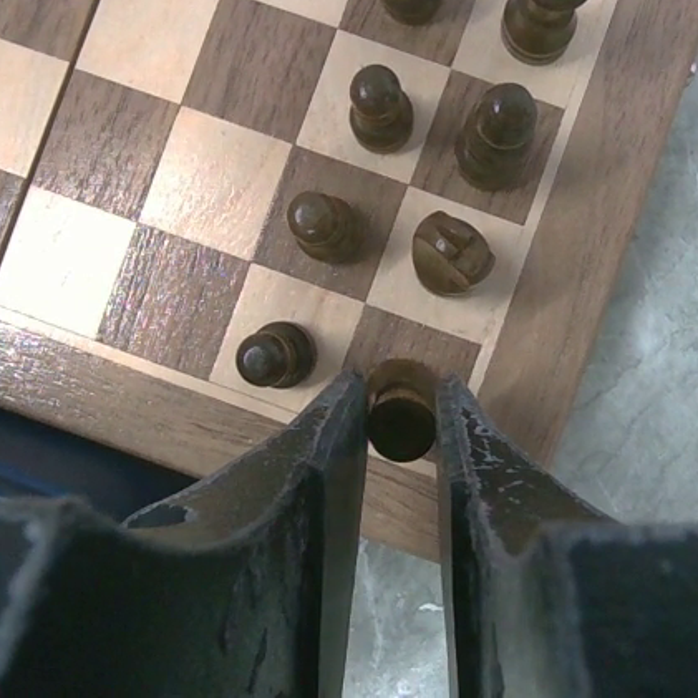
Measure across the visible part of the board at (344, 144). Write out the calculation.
True span: about 14.2 cm
Endpoints: (82, 49), (624, 245)
Span in the image = sqrt((624 - 82)^2 + (245 - 49)^2) = 576 px
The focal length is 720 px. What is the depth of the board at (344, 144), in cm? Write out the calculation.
Depth = focal length * true span / span in the image = 720 * 14.2 / 576 = 17.8 cm
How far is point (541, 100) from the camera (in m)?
0.176
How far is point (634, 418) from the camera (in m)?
0.198
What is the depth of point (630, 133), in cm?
17.5
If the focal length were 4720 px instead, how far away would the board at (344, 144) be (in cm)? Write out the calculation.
Depth = focal length * true span / span in the image = 4720 * 14.2 / 576 = 116.4 cm
